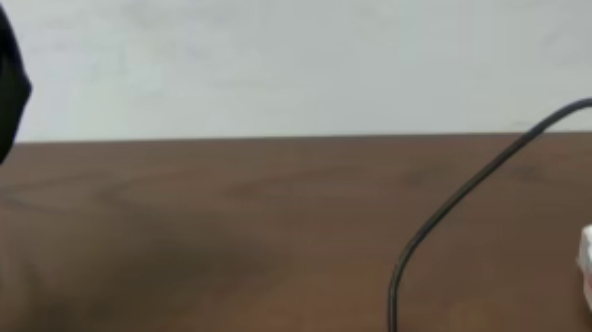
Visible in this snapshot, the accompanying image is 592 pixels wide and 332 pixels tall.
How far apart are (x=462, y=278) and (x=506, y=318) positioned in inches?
1.79

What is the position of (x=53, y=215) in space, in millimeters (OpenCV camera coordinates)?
(-182, 39, 547)

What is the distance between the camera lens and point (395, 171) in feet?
1.800

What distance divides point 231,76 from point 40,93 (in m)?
0.172

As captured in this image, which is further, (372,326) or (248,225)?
(248,225)

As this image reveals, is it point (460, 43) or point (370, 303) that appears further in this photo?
point (460, 43)

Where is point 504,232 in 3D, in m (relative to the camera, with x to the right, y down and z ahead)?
(0.142, 0.044, 0.447)

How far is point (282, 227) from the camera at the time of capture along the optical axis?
0.488 m

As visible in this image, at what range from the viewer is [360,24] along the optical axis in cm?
57.4

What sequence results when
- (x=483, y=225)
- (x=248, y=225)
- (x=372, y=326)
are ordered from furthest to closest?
1. (x=248, y=225)
2. (x=483, y=225)
3. (x=372, y=326)

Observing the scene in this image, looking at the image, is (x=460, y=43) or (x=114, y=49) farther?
(x=114, y=49)

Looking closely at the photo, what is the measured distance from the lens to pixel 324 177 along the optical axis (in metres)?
0.555

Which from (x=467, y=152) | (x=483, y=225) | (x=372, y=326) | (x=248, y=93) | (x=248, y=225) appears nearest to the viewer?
(x=372, y=326)

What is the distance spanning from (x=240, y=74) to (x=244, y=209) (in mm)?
142

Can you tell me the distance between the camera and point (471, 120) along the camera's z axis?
1.953ft

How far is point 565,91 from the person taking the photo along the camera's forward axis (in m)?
0.571

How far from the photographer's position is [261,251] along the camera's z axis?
18.30 inches

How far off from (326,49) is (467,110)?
0.434ft

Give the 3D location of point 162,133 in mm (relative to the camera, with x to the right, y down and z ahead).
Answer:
(-118, -28, 646)

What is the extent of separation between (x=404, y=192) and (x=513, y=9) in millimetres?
178

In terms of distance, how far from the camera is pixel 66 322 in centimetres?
41.8

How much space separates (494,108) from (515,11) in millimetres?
84

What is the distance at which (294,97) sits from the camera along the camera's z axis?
0.612 metres
